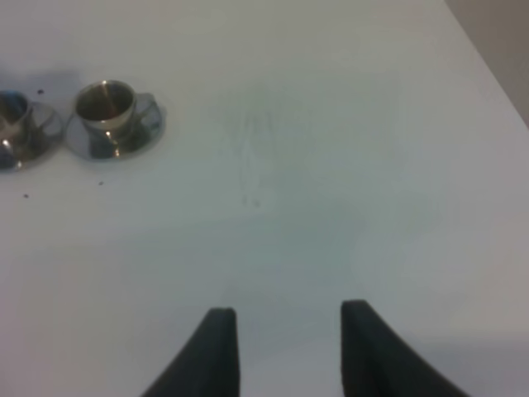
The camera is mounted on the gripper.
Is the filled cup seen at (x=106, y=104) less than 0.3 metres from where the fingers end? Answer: Nope
